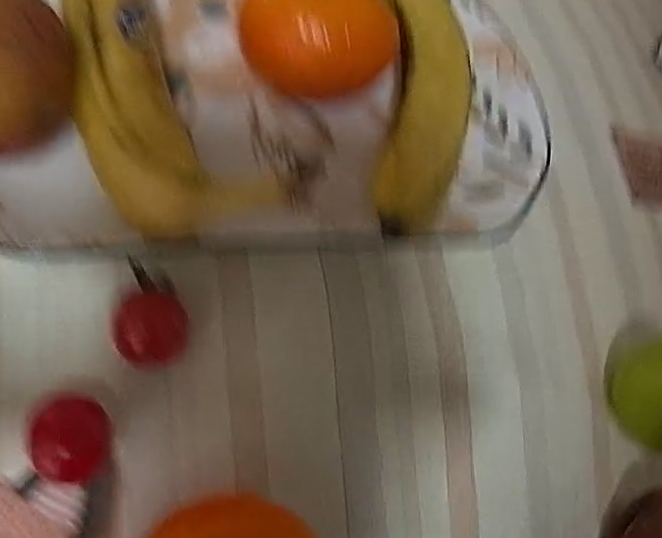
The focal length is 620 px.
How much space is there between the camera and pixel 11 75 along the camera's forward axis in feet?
0.547

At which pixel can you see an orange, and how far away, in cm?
[319, 28], 21.9 cm

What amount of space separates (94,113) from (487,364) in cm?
18.2

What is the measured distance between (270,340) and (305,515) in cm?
6.6

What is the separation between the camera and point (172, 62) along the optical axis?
248mm

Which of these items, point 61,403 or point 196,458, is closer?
point 61,403

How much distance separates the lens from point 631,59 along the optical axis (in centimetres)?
38.1

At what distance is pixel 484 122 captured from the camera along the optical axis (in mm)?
284

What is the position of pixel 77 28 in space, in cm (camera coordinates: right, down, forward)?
(-8.4, -9.0, 19.6)

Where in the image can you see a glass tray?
[519,173]

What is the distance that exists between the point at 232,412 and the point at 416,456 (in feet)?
0.245

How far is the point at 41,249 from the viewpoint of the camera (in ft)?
0.603

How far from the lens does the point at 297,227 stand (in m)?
0.223

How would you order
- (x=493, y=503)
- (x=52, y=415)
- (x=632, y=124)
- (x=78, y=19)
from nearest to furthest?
1. (x=52, y=415)
2. (x=78, y=19)
3. (x=493, y=503)
4. (x=632, y=124)

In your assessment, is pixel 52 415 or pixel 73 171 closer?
pixel 52 415

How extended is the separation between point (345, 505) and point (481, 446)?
65 millimetres

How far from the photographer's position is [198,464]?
20.3 centimetres

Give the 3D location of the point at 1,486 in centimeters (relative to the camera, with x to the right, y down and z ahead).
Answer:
(-11.1, 7.3, 17.7)

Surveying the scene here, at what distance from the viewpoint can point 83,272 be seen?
213mm
